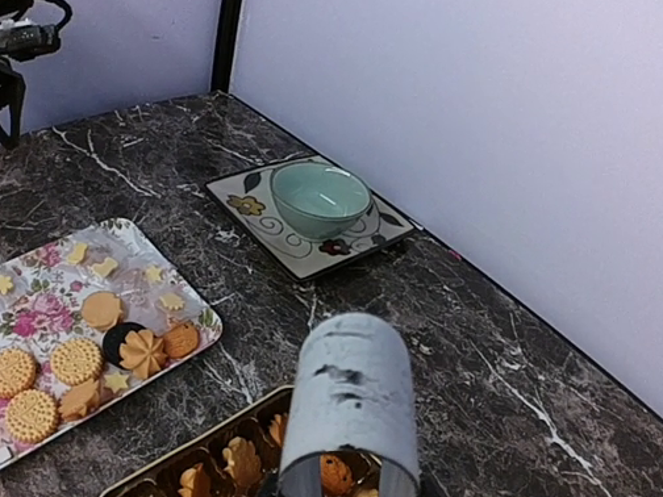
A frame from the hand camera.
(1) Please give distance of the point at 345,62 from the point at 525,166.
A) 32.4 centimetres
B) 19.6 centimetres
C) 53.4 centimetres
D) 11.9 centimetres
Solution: A)
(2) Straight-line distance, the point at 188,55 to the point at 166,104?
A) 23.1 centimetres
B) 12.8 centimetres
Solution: B)
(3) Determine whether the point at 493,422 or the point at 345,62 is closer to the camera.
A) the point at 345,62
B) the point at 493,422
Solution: B)
